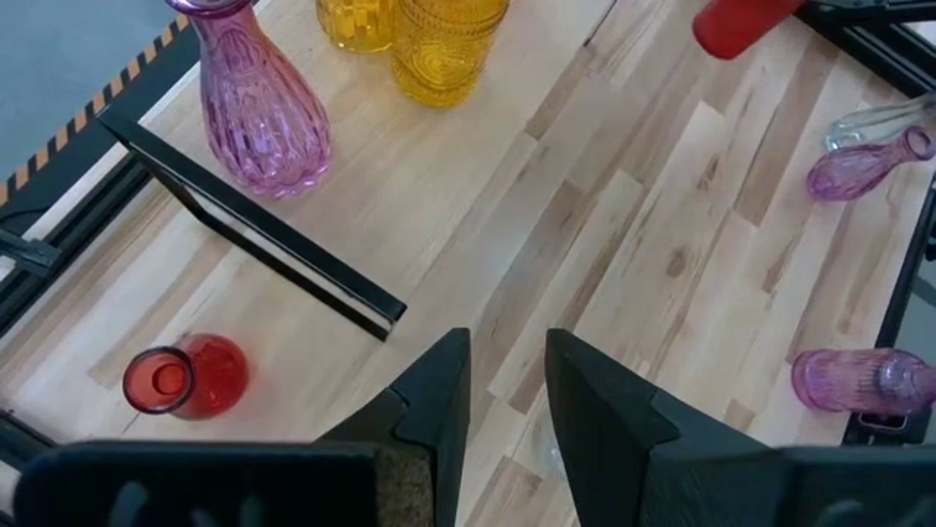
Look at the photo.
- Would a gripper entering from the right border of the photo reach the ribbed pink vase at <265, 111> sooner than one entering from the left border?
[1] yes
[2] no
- 2
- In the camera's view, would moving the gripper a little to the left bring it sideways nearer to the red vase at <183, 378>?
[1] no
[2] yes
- 2
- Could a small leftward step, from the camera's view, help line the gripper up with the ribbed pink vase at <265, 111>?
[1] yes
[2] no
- 1
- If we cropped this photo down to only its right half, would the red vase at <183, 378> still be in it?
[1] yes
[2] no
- 2
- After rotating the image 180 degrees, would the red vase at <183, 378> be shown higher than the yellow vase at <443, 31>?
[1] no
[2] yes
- 2
